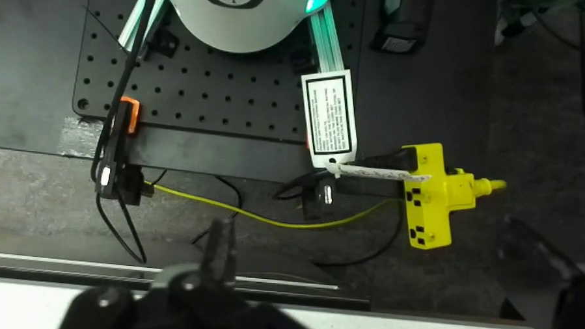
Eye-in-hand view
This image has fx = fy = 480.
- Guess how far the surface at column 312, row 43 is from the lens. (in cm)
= 51.7
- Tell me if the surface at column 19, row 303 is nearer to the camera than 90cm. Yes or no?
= Yes
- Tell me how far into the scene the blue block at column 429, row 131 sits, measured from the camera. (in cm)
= No blue block in view
